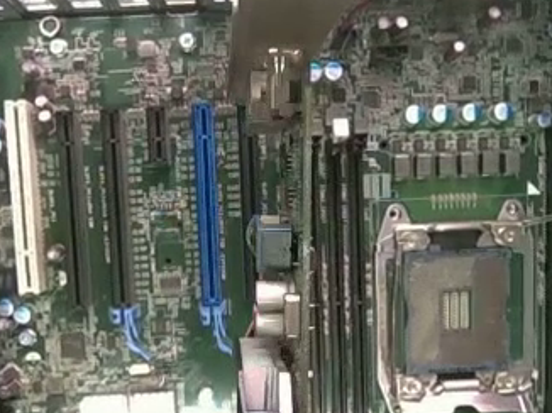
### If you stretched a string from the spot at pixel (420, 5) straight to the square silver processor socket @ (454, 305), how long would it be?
0.139 metres

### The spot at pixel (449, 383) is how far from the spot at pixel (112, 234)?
0.173 metres

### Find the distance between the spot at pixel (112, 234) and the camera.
0.297 metres

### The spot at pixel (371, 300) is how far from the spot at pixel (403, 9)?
0.134 metres

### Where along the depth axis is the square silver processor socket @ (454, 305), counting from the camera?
0.320 metres

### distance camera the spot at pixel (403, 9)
0.317 metres

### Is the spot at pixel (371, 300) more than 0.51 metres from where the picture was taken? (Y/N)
N

